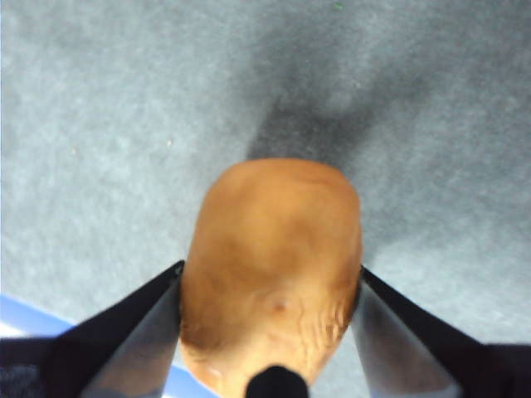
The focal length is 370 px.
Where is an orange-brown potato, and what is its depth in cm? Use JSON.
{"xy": [271, 273], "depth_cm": 9.5}
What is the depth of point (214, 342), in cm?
9.8
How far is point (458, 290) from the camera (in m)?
0.15
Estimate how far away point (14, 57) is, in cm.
14.1
